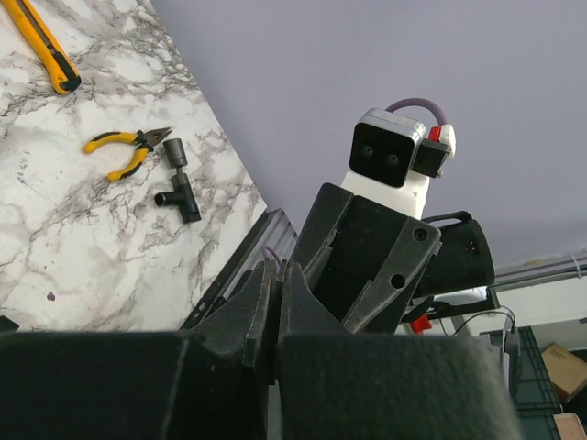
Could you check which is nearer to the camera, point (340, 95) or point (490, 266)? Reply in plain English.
Looks like point (490, 266).
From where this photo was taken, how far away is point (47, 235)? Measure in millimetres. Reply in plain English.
It's roughly 369mm from the lens.
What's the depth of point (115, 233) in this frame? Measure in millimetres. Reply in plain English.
I'd estimate 439mm.
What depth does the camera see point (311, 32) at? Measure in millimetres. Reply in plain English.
Its depth is about 611mm.
